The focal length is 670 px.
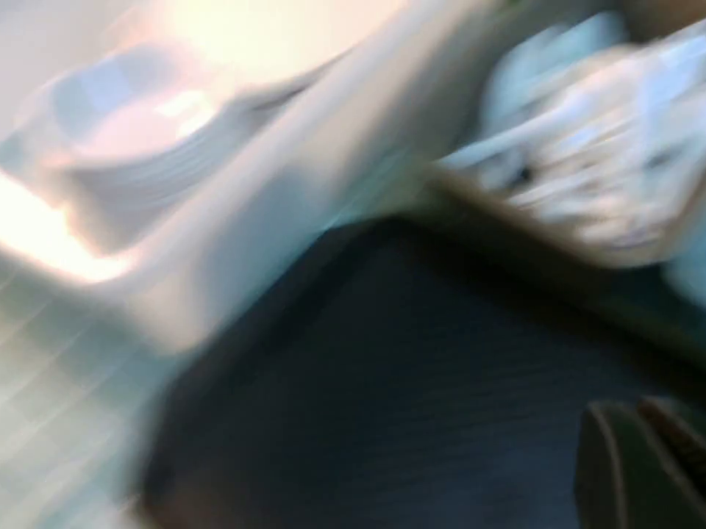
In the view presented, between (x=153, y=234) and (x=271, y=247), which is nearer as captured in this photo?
(x=153, y=234)

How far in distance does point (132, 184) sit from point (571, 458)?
34.7 cm

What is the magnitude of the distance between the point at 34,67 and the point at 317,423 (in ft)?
1.525

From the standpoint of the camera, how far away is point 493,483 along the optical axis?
0.426m

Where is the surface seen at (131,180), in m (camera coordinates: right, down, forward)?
(-0.150, -0.057, 0.464)

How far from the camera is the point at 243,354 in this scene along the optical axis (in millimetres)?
476

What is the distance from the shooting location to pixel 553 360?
1.547 feet

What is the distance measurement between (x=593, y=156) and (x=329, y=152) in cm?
19.8

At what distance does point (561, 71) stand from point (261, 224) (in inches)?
11.11

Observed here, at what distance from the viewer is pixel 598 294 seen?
0.496 metres

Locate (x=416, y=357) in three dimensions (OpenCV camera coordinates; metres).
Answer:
(0.047, 0.068, 0.485)

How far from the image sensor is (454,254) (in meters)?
0.533

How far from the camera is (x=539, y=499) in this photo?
0.417 metres

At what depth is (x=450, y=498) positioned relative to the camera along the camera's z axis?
0.424 metres

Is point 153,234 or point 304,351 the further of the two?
point 304,351

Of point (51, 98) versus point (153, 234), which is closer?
point (153, 234)

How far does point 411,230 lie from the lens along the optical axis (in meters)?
0.551

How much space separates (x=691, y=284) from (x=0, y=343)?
508 millimetres

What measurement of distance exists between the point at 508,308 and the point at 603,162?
131 millimetres

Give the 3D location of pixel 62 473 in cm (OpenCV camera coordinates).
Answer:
(-19.8, 14.4, 46.9)

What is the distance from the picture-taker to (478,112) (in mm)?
545
